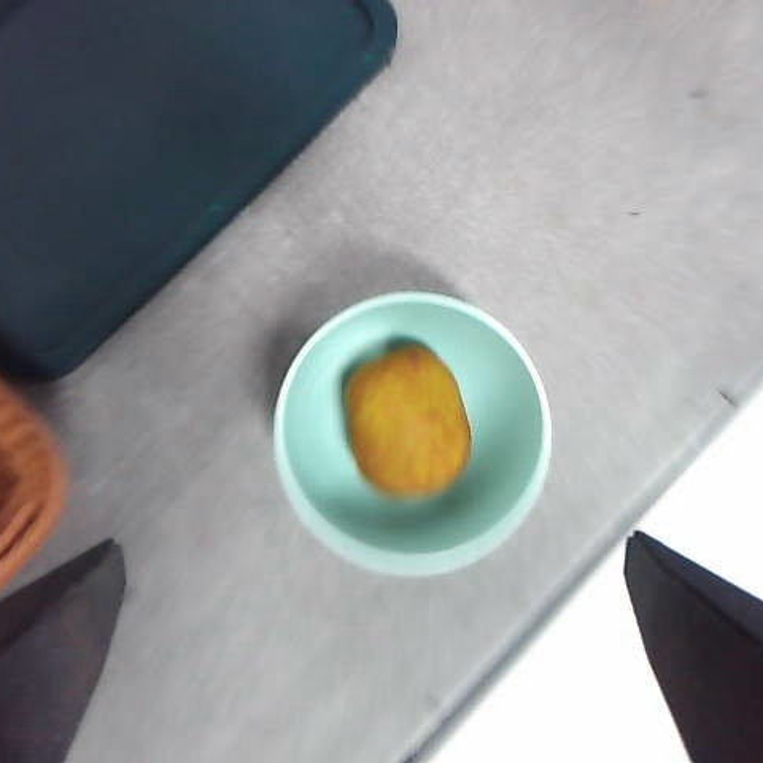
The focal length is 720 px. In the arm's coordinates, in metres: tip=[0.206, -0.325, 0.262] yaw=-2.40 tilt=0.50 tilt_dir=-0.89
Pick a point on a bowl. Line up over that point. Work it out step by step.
Bowl: at (310, 479)
Going straight down, the gripper lands at: (366, 510)
Error right in the image ~ -0.025 m
Error up in the image ~ 0.015 m
Image right, in the arm's axes = (cos(yaw), sin(yaw)) = (cos(-2.40), sin(-2.40)) = (-0.737, -0.675)
Image up, in the arm's axes = (-sin(yaw), cos(yaw)) = (0.675, -0.737)
Move = error right * image right + error up * image up = -0.025 * (-0.737, -0.675) + 0.015 * (0.675, -0.737) = (0.029, 0.006) m
Goal = tip + move = (0.206, -0.325) + (0.029, 0.006) = (0.235, -0.319) m
Distance to move = sqrt(0.029**2 + 0.006**2) = 0.030 m
Lined up before the move (within 0.02 m)? 0.030 >= 0.02, so no
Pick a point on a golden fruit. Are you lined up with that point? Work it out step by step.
Golden fruit: at (409, 420)
Going straight down, the gripper lands at: (366, 510)
Error right in the image ~ 0.019 m
Error up in the image ~ 0.040 m
Image right, in the arm's axes = (cos(yaw), sin(yaw)) = (cos(-2.40), sin(-2.40)) = (-0.737, -0.675)
Image up, in the arm's axes = (-sin(yaw), cos(yaw)) = (0.675, -0.737)
Move = error right * image right + error up * image up = 0.019 * (-0.737, -0.675) + 0.040 * (0.675, -0.737) = (0.013, -0.042) m
Goal = tip + move = (0.206, -0.325) + (0.013, -0.042) = (0.219, -0.367) m
Distance to move = sqrt(0.013**2 + (-0.042)**2) = 0.044 m
Lined up (within 0.02 m)? 0.044 >= 0.02, so no
